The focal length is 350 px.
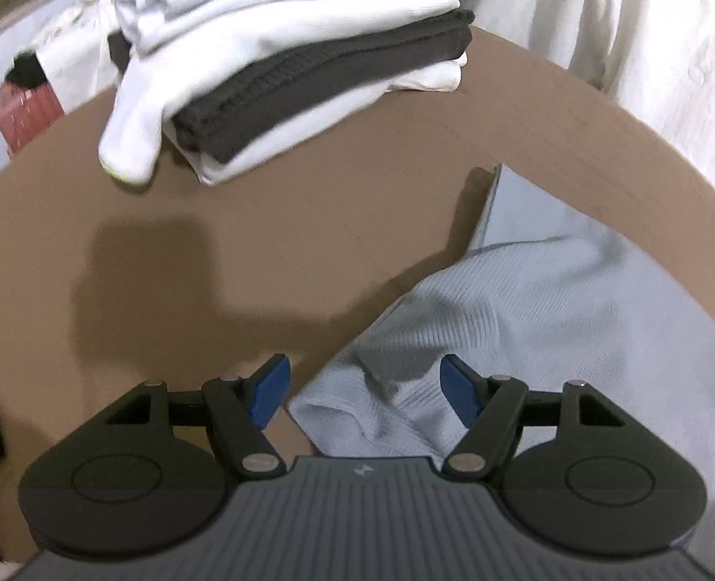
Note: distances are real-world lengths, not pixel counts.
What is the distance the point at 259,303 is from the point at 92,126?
41.1 cm

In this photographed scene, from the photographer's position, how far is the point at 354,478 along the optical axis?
0.196 feet

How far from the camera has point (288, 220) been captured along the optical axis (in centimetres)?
30.3

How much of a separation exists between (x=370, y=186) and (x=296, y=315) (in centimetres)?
15.3

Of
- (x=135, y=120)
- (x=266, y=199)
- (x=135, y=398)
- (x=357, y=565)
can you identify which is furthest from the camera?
(x=266, y=199)

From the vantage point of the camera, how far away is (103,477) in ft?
0.163

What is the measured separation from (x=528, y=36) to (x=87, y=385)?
40.58 inches

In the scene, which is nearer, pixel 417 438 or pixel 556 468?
pixel 556 468

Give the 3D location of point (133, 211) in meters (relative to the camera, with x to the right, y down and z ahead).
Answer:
(-0.223, -0.079, 0.292)

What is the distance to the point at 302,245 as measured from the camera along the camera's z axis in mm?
293

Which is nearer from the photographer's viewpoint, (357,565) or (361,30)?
(357,565)

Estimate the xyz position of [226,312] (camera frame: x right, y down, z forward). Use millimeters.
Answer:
(-100, 17, 254)

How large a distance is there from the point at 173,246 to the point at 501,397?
28.4cm

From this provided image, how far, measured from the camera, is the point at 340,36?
24.1cm

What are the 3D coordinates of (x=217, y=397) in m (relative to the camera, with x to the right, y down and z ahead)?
(-0.039, 0.030, 0.089)

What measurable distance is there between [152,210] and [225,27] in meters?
0.184

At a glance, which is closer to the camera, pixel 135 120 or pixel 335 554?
pixel 335 554

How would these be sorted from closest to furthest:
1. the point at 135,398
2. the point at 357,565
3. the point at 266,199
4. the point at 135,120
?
the point at 357,565
the point at 135,398
the point at 135,120
the point at 266,199

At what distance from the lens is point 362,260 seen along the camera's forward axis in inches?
11.50

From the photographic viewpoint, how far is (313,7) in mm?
211

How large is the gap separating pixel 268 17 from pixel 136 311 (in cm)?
25.3

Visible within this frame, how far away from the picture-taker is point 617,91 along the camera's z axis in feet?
1.676

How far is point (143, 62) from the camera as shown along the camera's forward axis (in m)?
0.193
